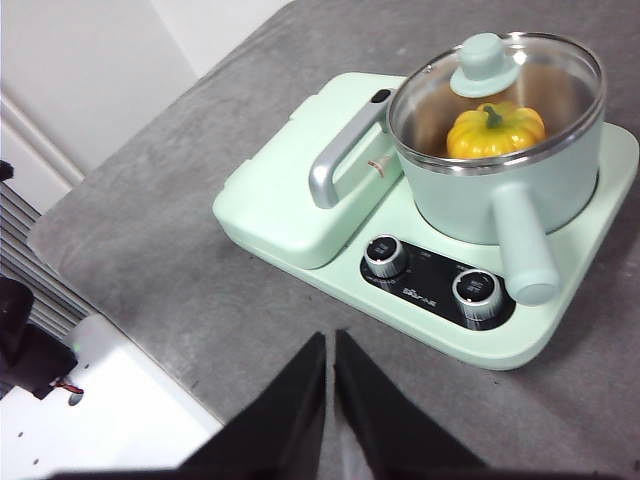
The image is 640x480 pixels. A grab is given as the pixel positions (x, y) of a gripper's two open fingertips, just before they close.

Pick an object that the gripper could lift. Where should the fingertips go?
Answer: [[353, 245], [426, 277]]

